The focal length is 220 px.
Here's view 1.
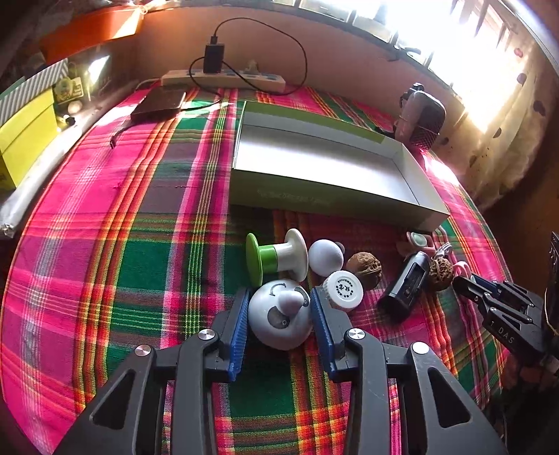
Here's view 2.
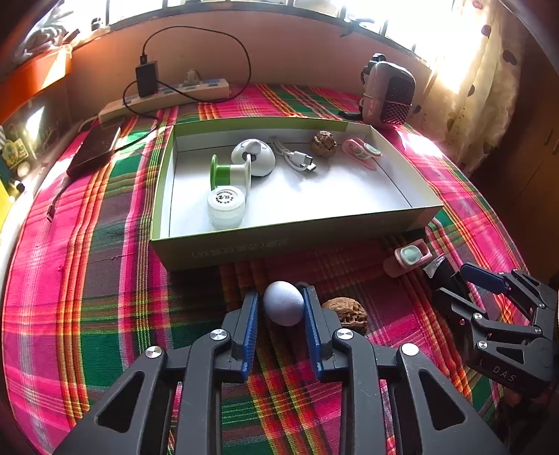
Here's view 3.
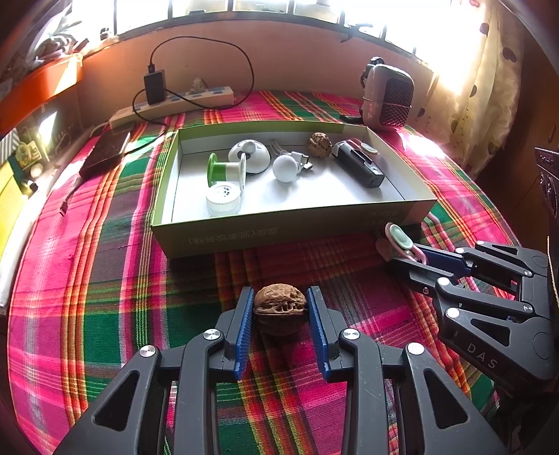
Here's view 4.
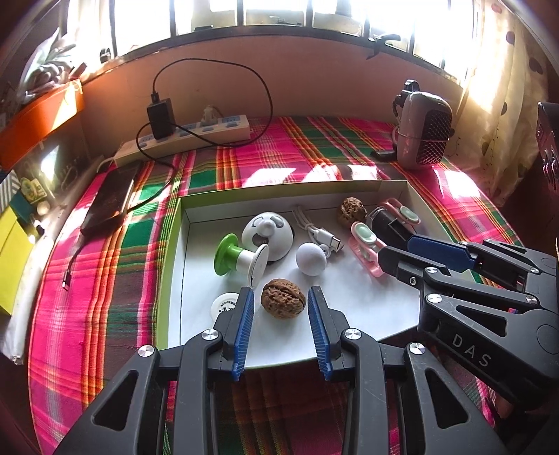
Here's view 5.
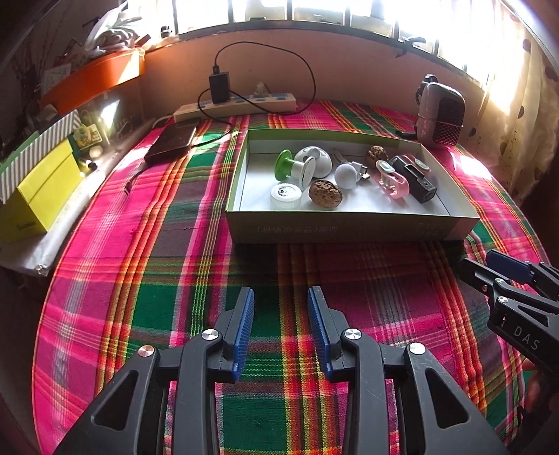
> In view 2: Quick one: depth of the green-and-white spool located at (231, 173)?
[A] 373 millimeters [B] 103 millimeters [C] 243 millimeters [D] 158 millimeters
D
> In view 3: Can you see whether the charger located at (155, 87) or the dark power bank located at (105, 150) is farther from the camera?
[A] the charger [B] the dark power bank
A
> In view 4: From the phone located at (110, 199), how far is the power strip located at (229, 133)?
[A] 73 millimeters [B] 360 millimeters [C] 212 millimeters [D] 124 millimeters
C
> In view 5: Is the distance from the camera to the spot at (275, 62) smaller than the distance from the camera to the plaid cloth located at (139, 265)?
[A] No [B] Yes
A
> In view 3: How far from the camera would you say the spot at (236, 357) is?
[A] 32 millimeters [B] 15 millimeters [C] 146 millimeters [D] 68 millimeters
D
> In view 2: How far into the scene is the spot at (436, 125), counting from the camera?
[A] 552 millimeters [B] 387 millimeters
A
